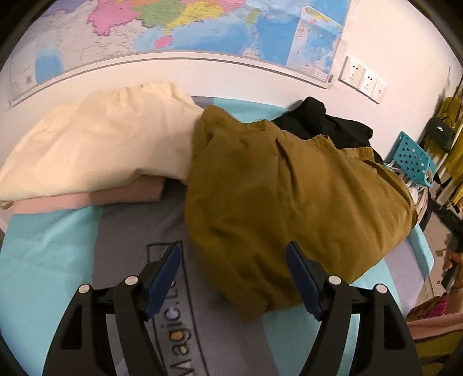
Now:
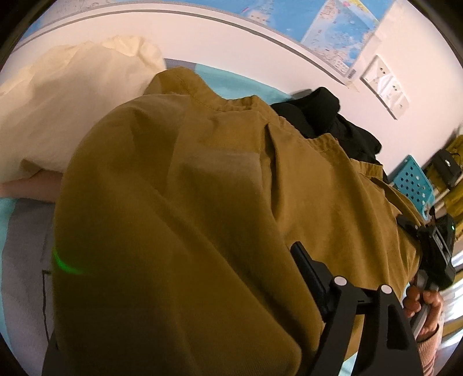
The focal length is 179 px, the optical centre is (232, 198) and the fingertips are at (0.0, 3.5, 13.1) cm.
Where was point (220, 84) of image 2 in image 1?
[234, 111]
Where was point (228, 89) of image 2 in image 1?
[240, 113]
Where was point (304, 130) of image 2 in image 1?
[302, 134]
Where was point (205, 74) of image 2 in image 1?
[223, 105]
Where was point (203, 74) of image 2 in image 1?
[222, 105]
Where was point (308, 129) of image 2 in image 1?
[305, 132]
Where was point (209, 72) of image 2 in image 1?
[224, 103]
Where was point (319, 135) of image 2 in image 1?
[313, 136]
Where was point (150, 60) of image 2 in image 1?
[184, 100]
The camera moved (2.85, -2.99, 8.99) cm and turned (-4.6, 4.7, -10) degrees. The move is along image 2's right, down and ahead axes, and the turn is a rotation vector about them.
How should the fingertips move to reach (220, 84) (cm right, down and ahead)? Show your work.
Same point in image 1: (234, 111)
Lens distortion: too large to triangulate
Depth by eye: about 25.6 cm
Right of the camera: about -2.0 cm
Down from the camera: about -19.1 cm
Offset = (right, down, depth) - fingertips = (-2.0, -19.1, 25.6) - (0.0, 3.5, 13.1) = (-2.0, -22.6, 12.5) cm
If I closed now, would that point be between the fingertips? no
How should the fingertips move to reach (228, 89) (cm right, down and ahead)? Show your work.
Same point in image 1: (240, 113)
Lens distortion: too large to triangulate
Depth by eye: about 26.3 cm
Right of the camera: about -0.7 cm
Down from the camera: about -18.6 cm
Offset = (right, down, depth) - fingertips = (-0.7, -18.6, 26.3) - (0.0, 3.5, 13.1) = (-0.7, -22.1, 13.2) cm
If I closed now, would that point be between the fingertips? no
